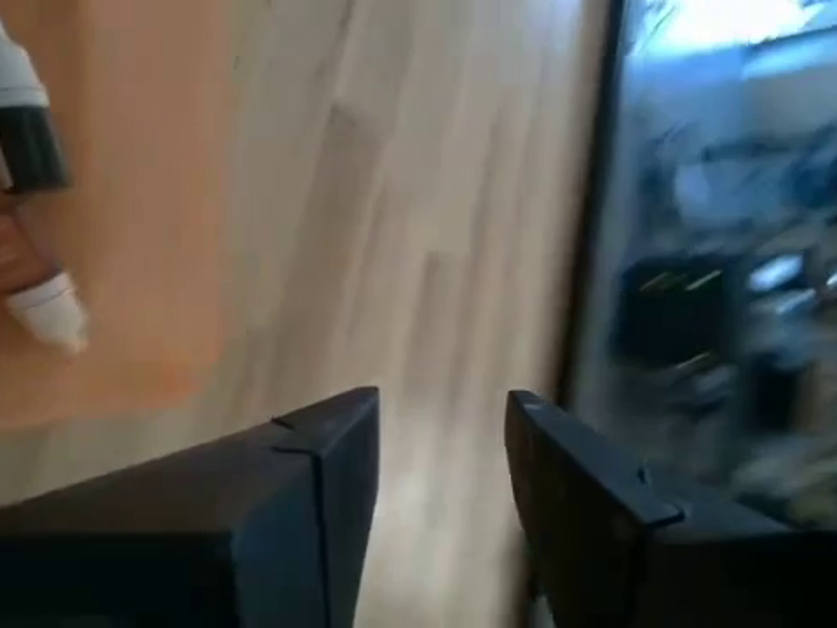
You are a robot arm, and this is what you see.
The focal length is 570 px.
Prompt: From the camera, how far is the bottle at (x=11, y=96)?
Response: about 161 mm

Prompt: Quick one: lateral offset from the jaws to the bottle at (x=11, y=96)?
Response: left: 121 mm

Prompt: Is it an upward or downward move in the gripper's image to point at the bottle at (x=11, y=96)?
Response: up

